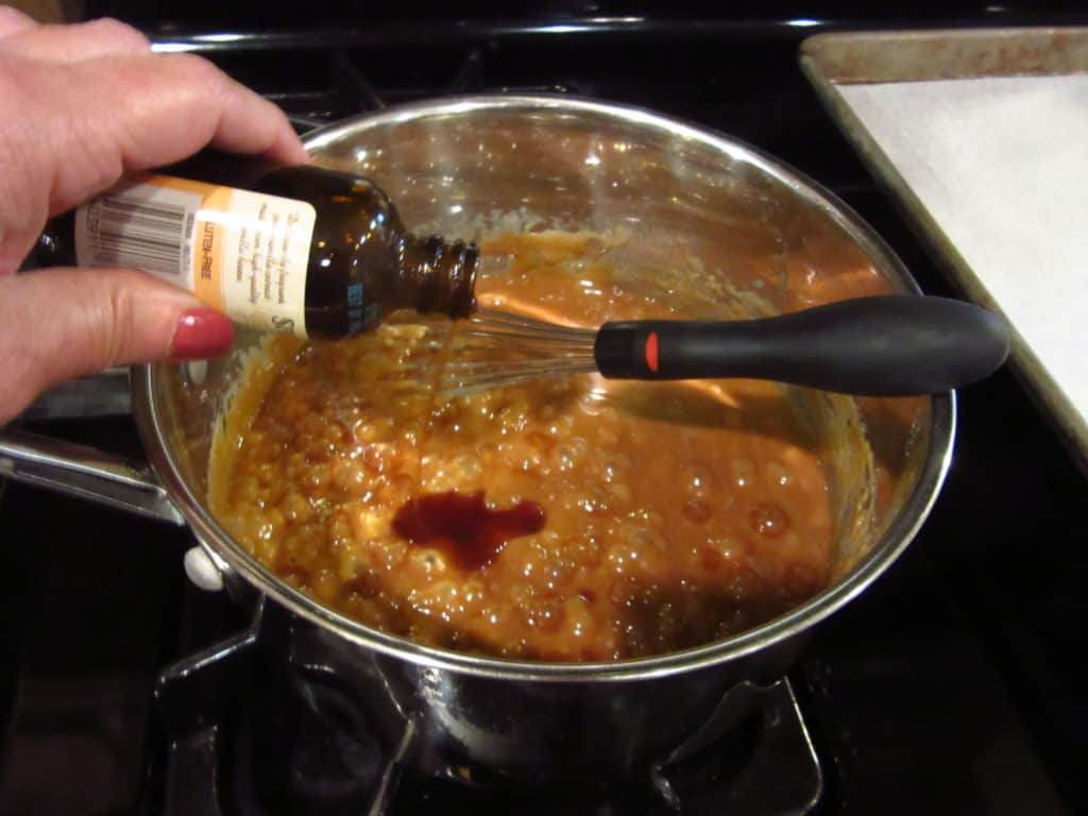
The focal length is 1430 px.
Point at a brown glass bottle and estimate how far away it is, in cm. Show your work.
Position in the image: (340, 247)
Opposite edges: (52, 221), (473, 279)
Span in the image = √((473 − 52)² + (279 − 221)²) = 425 px
Real span ≈ 11.3 cm
Depth = focal length × real span / span in the image = 1430 × 11.3 / 425 = 38.0 cm
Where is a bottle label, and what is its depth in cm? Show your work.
Position in the image: (208, 244)
Opposite edges: (80, 208), (304, 273)
Span in the image = √((304 − 80)² + (273 − 208)²) = 233 px
Real span ≈ 5.7 cm
Depth = focal length × real span / span in the image = 1430 × 5.7 / 233 = 35.0 cm
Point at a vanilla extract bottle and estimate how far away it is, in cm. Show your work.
Position in the image: (271, 243)
Opposite edges: (52, 221), (473, 276)
Span in the image = √((473 − 52)² + (276 − 221)²) = 425 px
Real span ≈ 10.6 cm
Depth = focal length × real span / span in the image = 1430 × 10.6 / 425 = 35.7 cm
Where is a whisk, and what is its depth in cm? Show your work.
Position in the image: (744, 347)
Opposite edges: (448, 356), (1005, 343)
Span in the image = √((1005 − 448)² + (356 − 343)²) = 557 px
Real span ≈ 15.2 cm
Depth = focal length × real span / span in the image = 1430 × 15.2 / 557 = 39.0 cm
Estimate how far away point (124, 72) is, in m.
0.343
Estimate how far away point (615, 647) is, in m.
0.423
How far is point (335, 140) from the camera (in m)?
0.455
